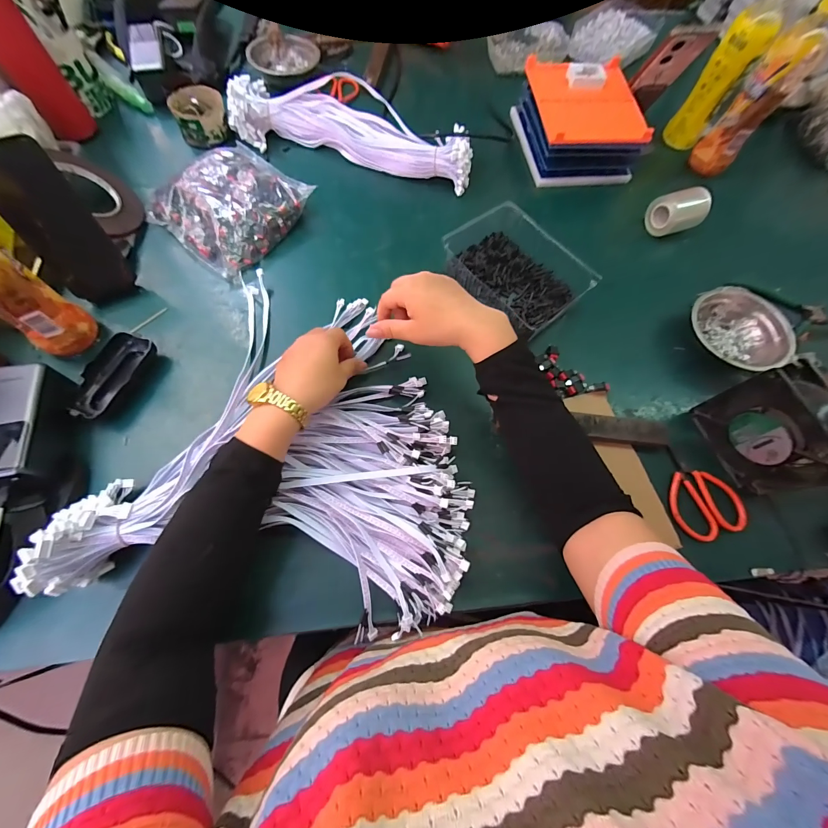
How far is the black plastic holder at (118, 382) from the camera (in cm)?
41.7
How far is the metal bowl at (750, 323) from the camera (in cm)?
48.5
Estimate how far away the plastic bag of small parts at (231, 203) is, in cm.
51.5
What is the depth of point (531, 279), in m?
0.464
